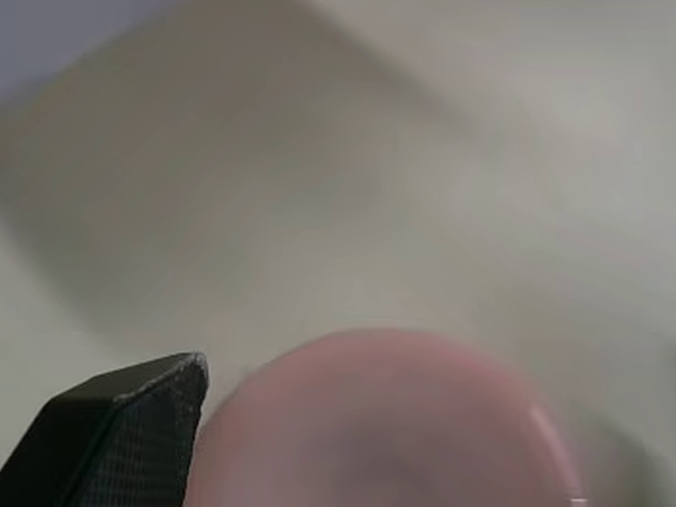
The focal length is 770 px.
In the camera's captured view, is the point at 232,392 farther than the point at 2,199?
No

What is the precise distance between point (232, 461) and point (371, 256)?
0.039m

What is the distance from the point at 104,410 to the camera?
7.3 cm

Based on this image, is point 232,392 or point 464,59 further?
point 464,59

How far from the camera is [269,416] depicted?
3.76 inches

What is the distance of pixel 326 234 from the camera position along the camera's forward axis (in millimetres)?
122

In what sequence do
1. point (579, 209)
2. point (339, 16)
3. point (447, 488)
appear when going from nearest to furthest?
point (447, 488) < point (579, 209) < point (339, 16)

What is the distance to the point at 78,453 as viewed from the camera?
6.8 centimetres

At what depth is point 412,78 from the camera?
14.1 centimetres

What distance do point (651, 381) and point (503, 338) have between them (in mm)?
21

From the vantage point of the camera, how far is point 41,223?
130 mm

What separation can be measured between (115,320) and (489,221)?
2.32 inches

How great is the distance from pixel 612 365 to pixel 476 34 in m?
0.072

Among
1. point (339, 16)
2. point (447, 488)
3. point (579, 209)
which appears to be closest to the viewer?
point (447, 488)

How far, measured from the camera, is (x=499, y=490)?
8.7 cm

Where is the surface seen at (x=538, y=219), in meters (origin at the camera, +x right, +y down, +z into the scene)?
(0.031, -0.005, 0.120)

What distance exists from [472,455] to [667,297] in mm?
41

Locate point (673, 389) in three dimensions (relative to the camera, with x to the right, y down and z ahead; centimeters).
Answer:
(4.5, 1.8, 10.0)

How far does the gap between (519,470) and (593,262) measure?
39 mm

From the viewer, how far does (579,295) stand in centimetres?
11.0

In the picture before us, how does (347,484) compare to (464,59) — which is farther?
(464,59)

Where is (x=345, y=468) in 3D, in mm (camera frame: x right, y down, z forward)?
(1, 25, 90)

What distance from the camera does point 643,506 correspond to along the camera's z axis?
9.1cm
